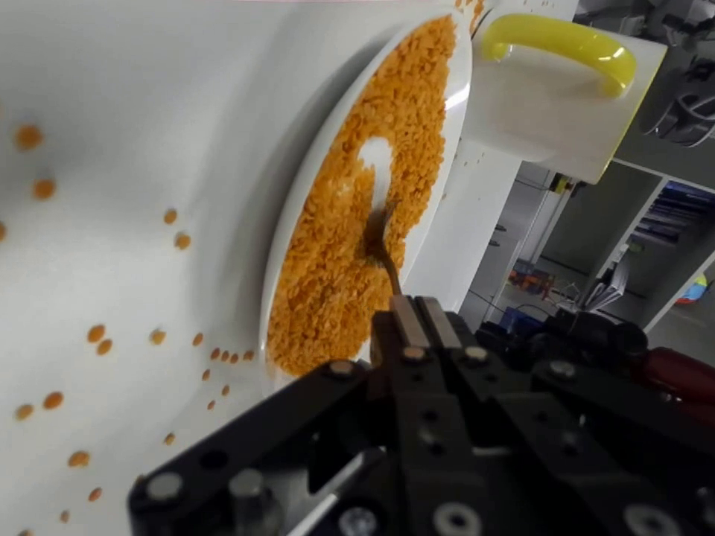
what is distance of pixel (75, 108) to the camera
(Unit: centimeters) No need to be exact. Write numbers in words.
Nine centimetres

what is distance of pixel (231, 281) to the camera
(Unit: centimeters) No need to be exact. Write numbers in words.
Seventeen centimetres

what is distance of pixel (655, 499) to the camera
(Unit: centimeters) No need to be exact. Write numbers in words.
Eight centimetres

